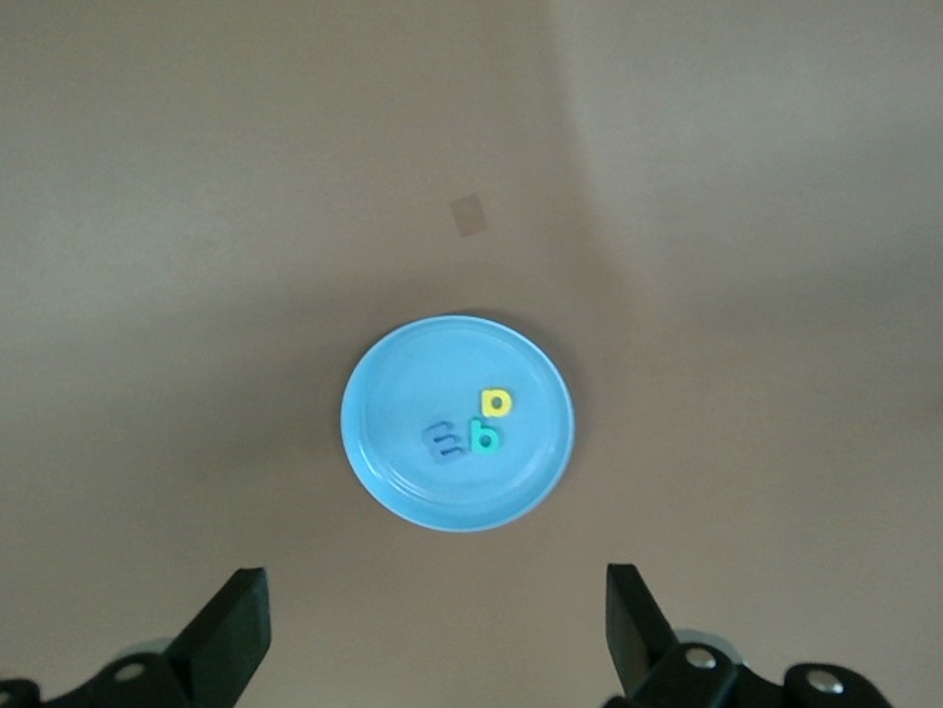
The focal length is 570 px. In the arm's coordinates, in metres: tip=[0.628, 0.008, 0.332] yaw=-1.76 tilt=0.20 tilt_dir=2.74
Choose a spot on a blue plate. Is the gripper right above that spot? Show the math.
Blue plate: at (457, 412)
Going straight down, the gripper lands at: (479, 326)
Error right in the image ≈ -0.021 m
Error up in the image ≈ -0.079 m
Image right, in the arm's axes = (cos(yaw), sin(yaw)) = (cos(-1.76), sin(-1.76)) = (-0.188, -0.982)
Image up, in the arm's axes = (-sin(yaw), cos(yaw)) = (0.982, -0.188)
Move = error right × image right + error up × image up = -0.021 × (-0.188, -0.982) + (-0.079) × (0.982, -0.188) = (-0.074, 0.035) m
Goal = tip + move = (0.628, 0.008) + (-0.074, 0.035) = (0.554, 0.043) m
Length of the move = √((-0.074)² + 0.035²) = 0.082 m
Lined up (within 0.02 m)? 0.082 ≥ 0.02, so no
